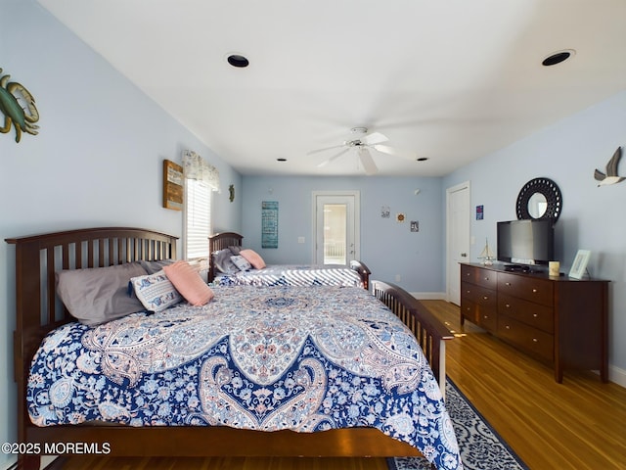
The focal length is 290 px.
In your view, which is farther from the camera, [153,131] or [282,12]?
[153,131]

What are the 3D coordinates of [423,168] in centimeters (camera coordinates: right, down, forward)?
(196, -118, 517)

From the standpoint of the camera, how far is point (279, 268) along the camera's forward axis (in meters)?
4.10

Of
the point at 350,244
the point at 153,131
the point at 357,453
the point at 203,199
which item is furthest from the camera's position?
the point at 350,244

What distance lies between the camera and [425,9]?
1546 millimetres

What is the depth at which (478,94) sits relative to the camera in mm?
2463

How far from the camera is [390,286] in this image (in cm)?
244

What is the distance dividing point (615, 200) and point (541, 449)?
220cm

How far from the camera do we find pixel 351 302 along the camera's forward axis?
2.21m

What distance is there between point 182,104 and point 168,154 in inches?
20.3

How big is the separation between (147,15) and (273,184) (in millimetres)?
4259

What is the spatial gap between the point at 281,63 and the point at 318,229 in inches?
159

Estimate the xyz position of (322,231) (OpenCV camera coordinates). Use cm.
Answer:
(19, -7, 593)

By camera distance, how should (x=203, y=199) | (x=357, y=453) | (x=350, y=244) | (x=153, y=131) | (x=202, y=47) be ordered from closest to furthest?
(x=357, y=453) → (x=202, y=47) → (x=153, y=131) → (x=203, y=199) → (x=350, y=244)

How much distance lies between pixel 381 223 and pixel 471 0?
15.0 feet

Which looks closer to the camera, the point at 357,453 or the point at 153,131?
the point at 357,453

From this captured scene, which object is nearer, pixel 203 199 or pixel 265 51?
pixel 265 51

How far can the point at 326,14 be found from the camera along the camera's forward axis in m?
1.59

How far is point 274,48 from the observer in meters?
1.88

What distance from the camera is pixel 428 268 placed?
19.4 ft

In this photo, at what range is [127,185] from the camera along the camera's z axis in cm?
232

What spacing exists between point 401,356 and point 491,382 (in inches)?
66.1

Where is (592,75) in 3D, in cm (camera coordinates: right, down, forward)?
(211, -120, 220)
